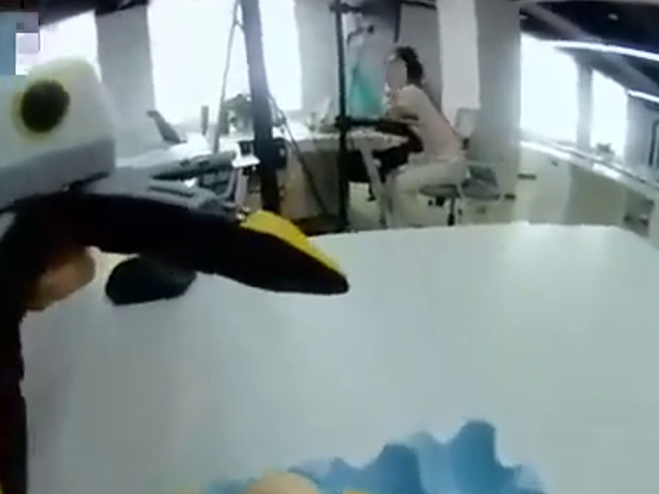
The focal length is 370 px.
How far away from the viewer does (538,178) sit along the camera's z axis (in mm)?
2677

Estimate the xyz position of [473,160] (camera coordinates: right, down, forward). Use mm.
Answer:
(814, -514, 1921)

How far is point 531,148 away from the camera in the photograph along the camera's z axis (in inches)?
116.43

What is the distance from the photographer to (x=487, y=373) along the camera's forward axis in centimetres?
24.4

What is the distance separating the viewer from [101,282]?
1.242 feet

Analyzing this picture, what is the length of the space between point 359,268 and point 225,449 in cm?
26.0

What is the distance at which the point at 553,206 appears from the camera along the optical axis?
2570 mm

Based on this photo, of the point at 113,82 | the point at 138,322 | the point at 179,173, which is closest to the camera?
the point at 138,322

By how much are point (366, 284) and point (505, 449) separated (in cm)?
21.8

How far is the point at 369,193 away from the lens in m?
2.834

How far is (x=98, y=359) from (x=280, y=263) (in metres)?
0.214

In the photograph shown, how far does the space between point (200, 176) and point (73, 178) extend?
0.330m

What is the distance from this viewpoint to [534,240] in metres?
0.524

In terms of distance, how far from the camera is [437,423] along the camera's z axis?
0.201 metres

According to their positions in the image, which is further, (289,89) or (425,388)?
(289,89)

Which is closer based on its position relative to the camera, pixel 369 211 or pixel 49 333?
pixel 49 333

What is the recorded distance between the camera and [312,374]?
24.2 cm

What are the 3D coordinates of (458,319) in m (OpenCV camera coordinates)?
(0.118, 0.060, 0.313)

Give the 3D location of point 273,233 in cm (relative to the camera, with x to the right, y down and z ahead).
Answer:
(-2.1, -0.5, 14.1)

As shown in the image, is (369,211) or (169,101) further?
(169,101)

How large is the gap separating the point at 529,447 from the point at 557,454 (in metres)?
0.022

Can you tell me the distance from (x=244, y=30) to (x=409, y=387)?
59.5 cm

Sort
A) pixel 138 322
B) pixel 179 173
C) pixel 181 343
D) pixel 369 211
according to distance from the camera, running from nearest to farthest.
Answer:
pixel 181 343, pixel 138 322, pixel 179 173, pixel 369 211
